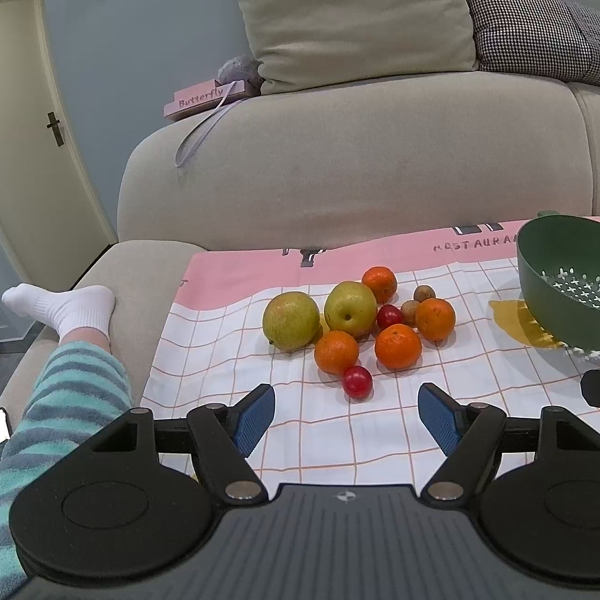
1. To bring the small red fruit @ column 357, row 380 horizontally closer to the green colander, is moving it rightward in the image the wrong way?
No
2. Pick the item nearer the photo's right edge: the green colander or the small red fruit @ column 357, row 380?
The green colander
